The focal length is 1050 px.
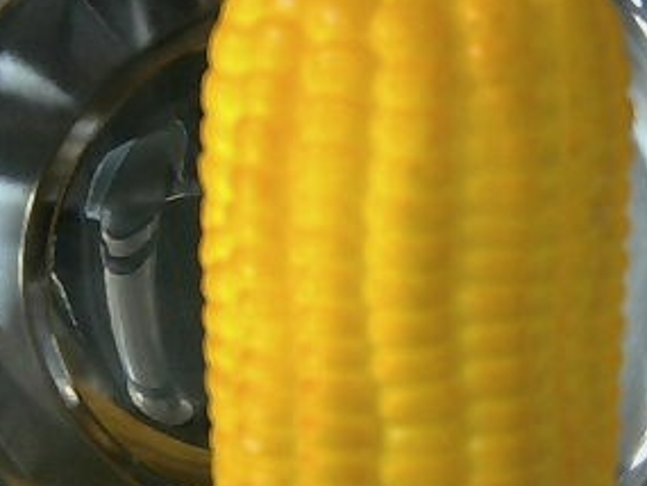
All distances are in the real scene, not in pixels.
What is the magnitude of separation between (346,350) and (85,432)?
0.527 feet

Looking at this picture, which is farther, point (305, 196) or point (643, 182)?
point (643, 182)

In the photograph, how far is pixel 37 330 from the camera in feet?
0.804

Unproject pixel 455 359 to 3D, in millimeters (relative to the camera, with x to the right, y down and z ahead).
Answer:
(14, 12, 111)

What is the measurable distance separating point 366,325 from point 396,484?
0.018 meters

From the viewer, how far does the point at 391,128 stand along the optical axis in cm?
10.5

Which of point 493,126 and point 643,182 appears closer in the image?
point 493,126

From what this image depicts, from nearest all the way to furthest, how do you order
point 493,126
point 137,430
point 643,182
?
point 493,126 → point 643,182 → point 137,430

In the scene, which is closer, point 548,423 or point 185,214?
point 548,423

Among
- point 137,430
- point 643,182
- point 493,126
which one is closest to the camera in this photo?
point 493,126

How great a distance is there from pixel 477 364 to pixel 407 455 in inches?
0.49

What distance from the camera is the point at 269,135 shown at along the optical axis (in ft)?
0.359

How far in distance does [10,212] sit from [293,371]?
0.134m

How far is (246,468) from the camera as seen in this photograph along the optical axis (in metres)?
0.120

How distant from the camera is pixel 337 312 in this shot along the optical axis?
4.38 inches

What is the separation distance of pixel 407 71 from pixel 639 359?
16.5cm

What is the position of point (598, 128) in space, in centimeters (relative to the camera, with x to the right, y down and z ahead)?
(3.0, -1.2, 11.3)

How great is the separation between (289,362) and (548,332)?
0.028m

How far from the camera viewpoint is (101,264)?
0.813 feet

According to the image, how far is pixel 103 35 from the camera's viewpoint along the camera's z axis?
0.209 meters

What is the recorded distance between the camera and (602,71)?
0.368 ft

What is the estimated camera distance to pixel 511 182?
0.108 metres

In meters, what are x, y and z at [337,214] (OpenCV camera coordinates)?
(0.001, -0.003, 0.109)
